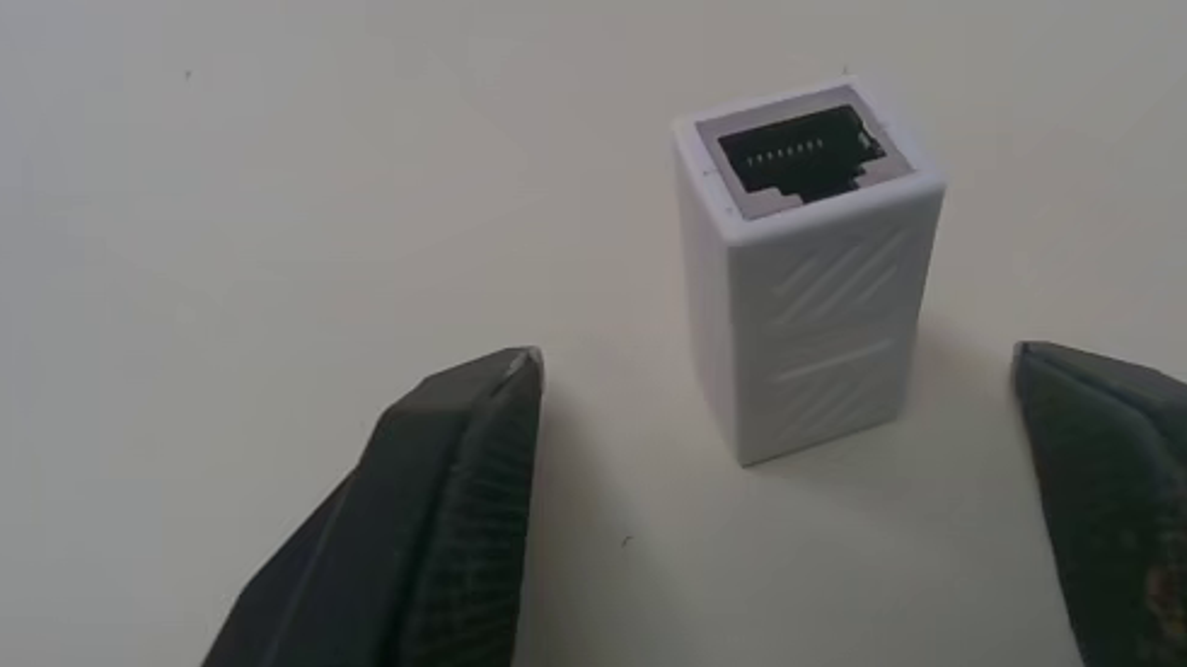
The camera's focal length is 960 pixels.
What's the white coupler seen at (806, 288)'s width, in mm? About 23 millimeters
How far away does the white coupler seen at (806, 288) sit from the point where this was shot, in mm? About 87 millimeters
